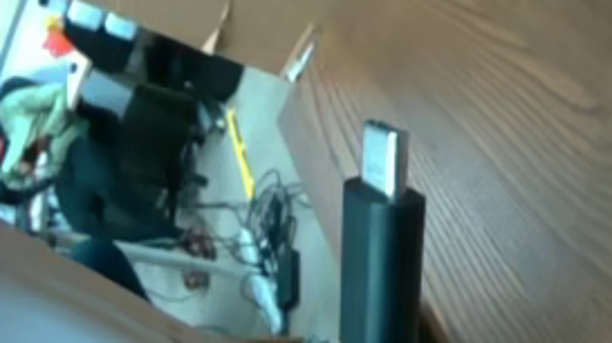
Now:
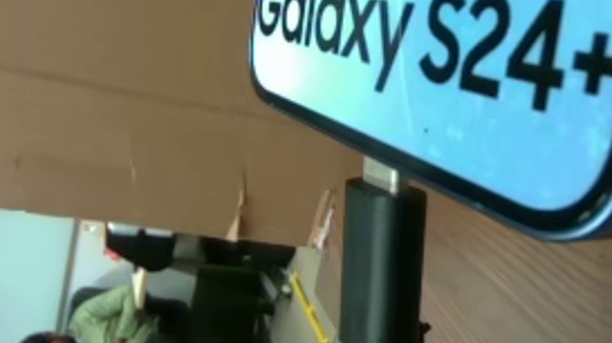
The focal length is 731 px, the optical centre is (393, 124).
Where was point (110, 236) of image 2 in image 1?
[68, 24]
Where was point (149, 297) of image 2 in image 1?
[82, 100]
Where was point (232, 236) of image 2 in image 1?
[208, 47]
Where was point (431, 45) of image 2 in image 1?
moved
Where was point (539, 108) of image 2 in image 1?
moved
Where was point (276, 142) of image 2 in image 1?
out of view
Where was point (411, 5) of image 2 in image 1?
moved
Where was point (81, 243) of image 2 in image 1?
[21, 30]
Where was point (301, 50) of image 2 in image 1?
moved
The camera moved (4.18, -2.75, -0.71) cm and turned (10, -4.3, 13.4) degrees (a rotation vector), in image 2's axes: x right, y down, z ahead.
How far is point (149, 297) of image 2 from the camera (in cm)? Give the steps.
In image 1: (82, 100)
Lens distortion: small
Without the rotation = (82, 100) rotated by (-10, 4.3, -13.4) degrees = (157, 292)
Shift in x = 157 − 149 = 8 px, too small to triangulate
Depth by eye ≈ 345.9 cm
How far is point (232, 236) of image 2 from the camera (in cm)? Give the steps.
In image 1: (208, 47)
Lens distortion: small
Without the rotation = (208, 47) rotated by (-10, 4.3, -13.4) degrees = (267, 212)
Shift in x = 267 − 232 = 35 px
Pixels from centre = 267 − 393 = -126 px
Depth = (focal length × move right − pixels from centre × move ahead) ÷ shift = (731 × 4.18 − (-126) × (-0.71)) ÷ 35 = (3055.58 − 89.46) ÷ 35 = 2966.12 ÷ 35 = 84.7 cm
